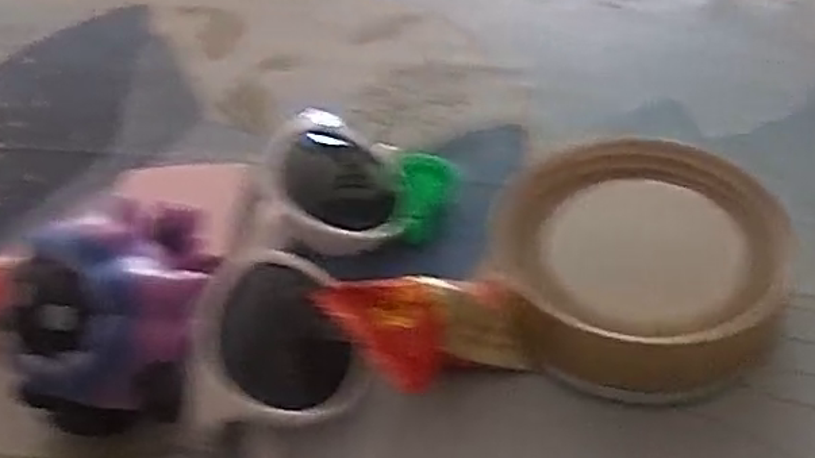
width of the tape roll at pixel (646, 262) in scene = 7 centimetres
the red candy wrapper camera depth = 24 centimetres
